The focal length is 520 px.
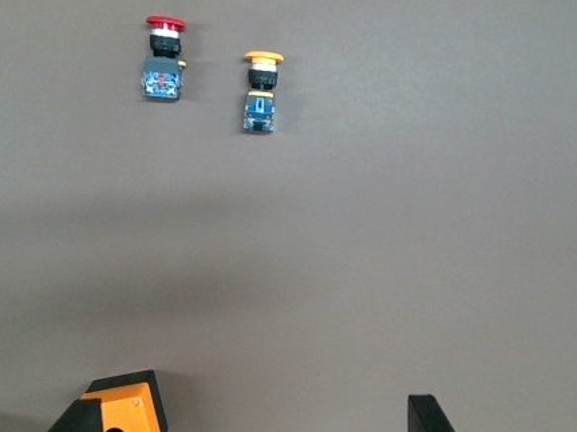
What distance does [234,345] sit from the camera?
577 mm

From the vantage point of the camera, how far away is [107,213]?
54.9 cm

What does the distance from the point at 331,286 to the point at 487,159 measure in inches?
8.56

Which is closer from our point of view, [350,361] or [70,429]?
[70,429]

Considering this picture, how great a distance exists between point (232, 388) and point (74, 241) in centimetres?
23.8

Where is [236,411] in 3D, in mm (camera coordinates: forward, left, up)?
(590, 60, -224)

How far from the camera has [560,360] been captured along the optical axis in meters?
0.59

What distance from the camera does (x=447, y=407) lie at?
59.8 cm

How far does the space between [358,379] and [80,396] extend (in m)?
0.31

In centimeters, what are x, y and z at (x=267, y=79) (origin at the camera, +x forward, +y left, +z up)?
(50.9, 2.1, 13.4)

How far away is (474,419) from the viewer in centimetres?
60.2

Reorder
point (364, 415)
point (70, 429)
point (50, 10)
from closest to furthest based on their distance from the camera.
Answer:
point (70, 429), point (50, 10), point (364, 415)

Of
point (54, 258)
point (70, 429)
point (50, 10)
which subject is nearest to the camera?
point (70, 429)

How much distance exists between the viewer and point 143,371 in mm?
578

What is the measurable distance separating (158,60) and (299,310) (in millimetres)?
299

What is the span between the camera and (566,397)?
1.973 ft

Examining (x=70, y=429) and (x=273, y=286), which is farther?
(x=273, y=286)

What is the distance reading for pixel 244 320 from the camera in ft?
1.88

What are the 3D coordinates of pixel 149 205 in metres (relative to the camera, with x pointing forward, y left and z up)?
(0.550, 0.148, 0.011)

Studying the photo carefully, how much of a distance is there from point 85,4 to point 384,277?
42.1cm

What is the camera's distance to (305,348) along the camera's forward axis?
0.58m

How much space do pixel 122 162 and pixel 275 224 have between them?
6.79 inches

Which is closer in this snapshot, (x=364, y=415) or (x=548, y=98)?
(x=548, y=98)
